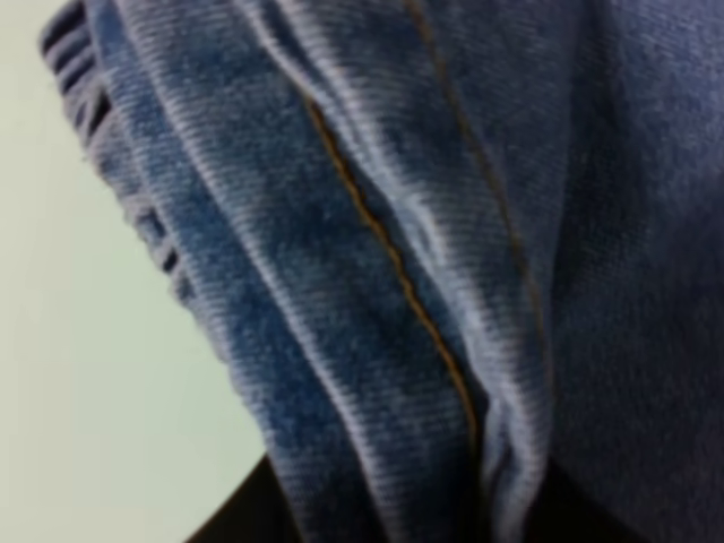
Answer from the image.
- Does the spot at pixel (146, 394) fall at a range of less than 0.075m from the camera? Return a boolean.
- False
- Estimate the camera's range to the spot at pixel (158, 506).
- 0.165m
- Where along the depth axis is the spot at pixel (59, 206), counting from the camera?
- 0.160m
- The spot at pixel (186, 489) is how far from the camera?
- 0.162m
- What's the distance from my viewpoint to the spot at pixel (210, 445)?
- 0.159m
- If you measured straight from the spot at pixel (186, 489) to the spot at pixel (59, 206) with a ruler, what would you get?
- 0.072m
